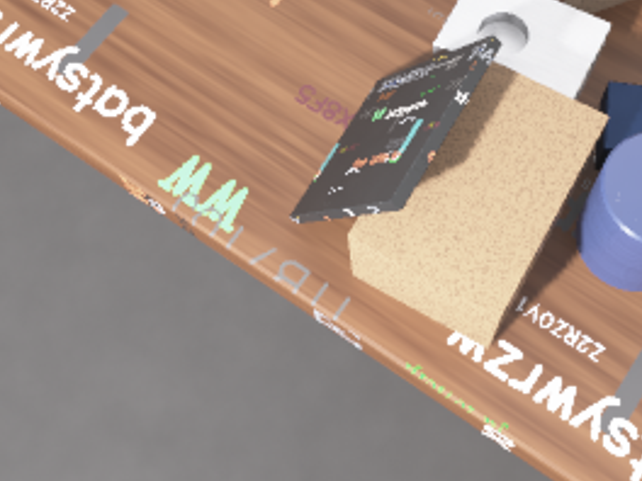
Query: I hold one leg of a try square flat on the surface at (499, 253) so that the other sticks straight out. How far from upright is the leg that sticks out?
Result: 0 degrees.
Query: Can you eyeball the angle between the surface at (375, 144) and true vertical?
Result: 32 degrees.
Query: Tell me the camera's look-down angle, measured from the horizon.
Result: 70 degrees.
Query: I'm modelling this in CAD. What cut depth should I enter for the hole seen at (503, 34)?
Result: 0.9 cm.
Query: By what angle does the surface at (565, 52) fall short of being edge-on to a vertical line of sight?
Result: 90 degrees.
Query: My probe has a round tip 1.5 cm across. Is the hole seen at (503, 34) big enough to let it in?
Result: Yes.
